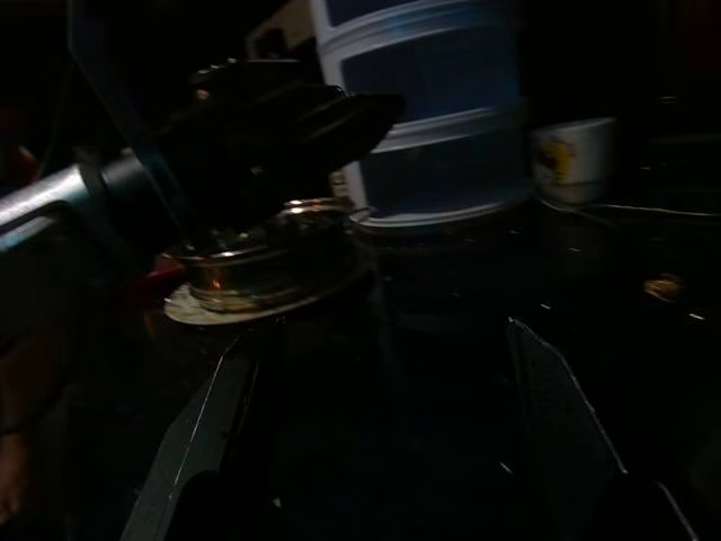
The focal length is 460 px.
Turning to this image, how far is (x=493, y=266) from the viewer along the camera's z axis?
38.0 centimetres

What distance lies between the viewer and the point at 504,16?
0.464m

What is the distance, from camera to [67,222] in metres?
0.181

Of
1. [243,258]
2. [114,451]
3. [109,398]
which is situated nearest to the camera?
[114,451]

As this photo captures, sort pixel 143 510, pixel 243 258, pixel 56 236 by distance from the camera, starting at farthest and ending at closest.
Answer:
pixel 243 258, pixel 56 236, pixel 143 510

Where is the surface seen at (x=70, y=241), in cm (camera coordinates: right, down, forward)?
(-11.3, -0.4, 18.1)

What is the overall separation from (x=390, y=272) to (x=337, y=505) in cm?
26.1

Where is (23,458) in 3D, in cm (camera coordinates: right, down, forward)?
(-17.2, 10.6, 23.6)

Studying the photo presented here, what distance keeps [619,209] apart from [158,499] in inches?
19.09

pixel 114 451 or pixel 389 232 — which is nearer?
pixel 114 451

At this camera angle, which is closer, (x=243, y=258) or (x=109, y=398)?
(x=109, y=398)

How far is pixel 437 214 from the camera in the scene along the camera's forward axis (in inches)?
20.39

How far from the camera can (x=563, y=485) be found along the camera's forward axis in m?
0.075

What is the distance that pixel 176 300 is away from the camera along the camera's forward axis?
0.432m

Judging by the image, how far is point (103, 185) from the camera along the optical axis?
189mm

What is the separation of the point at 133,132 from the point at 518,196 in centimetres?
43.1

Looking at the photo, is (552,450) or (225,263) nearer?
(552,450)

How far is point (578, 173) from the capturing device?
49.1 cm

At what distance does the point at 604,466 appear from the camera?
0.067 metres

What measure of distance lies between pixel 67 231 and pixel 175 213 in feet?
0.132

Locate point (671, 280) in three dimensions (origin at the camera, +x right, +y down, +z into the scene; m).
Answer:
(0.199, 0.017, 0.290)

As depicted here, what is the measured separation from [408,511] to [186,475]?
0.120 meters
